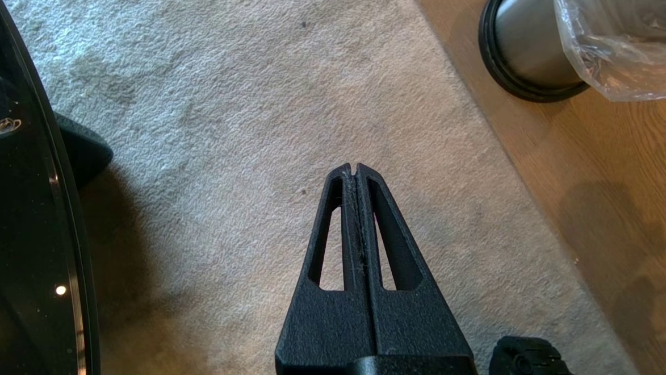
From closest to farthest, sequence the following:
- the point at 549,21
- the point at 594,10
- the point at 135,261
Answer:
the point at 594,10
the point at 549,21
the point at 135,261

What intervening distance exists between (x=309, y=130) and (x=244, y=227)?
196 millimetres

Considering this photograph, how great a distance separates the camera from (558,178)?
0.65m

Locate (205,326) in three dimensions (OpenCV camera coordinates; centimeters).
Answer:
(-21.6, 23.6, 61.4)

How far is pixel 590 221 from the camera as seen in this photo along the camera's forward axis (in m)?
0.65

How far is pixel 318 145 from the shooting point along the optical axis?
62.7cm

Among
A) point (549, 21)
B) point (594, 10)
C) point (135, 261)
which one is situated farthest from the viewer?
point (135, 261)

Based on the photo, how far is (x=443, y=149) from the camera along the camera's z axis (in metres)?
0.64

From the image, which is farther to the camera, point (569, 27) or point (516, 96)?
point (516, 96)

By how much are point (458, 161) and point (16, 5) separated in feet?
2.55

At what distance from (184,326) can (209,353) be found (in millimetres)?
62

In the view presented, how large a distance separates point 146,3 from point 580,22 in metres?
0.63

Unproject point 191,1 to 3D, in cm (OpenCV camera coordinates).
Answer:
(-23.9, -31.0, 62.0)

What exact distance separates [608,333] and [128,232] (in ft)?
2.75

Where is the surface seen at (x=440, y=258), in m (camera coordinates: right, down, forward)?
(0.181, 0.122, 0.634)

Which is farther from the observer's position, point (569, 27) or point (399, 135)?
point (399, 135)

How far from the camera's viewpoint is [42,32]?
61.1 cm

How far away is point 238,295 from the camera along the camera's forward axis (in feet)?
2.02

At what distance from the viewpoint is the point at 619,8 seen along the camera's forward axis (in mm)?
382

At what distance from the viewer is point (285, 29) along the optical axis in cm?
62.7

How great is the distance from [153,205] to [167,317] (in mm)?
189

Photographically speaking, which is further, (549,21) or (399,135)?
(399,135)

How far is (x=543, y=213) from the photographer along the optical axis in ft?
2.12
